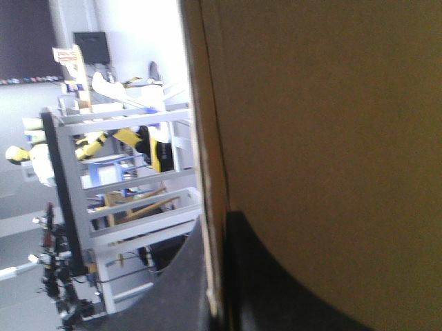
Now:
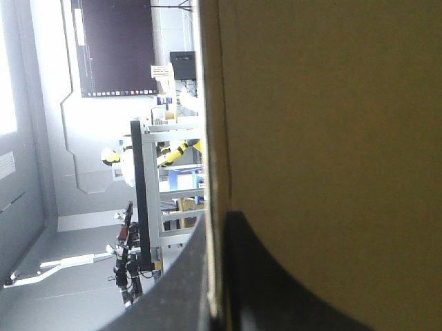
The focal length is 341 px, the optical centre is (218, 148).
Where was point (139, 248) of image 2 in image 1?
[67, 253]
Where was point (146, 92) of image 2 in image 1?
[50, 78]
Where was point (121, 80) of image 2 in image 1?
[17, 66]
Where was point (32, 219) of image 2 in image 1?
out of view
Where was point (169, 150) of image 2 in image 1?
[86, 142]
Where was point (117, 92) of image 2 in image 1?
[15, 80]
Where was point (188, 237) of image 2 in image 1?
[122, 235]
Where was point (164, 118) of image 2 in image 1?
[76, 107]
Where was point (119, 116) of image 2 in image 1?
[20, 107]
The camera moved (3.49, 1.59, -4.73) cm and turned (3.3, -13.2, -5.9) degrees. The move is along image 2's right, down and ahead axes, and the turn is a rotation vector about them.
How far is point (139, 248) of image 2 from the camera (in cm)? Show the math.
Same point in image 1: (67, 253)
Lens distortion: small
Corrected for the turn = (67, 253) rotated by (-3.3, 13.2, 5.9) degrees = (142, 255)
Disparity in y = 255 - 248 = 7 px, too small to triangulate
Depth: about 174.8 cm
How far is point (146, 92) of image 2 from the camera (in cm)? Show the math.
Same point in image 1: (50, 78)
Lens distortion: small
Corrected for the turn = (50, 78) rotated by (-3.3, 13.2, 5.9) degrees = (146, 91)
Disparity in y = 91 - 92 = -1 px, too small to triangulate
Depth: about 448.8 cm
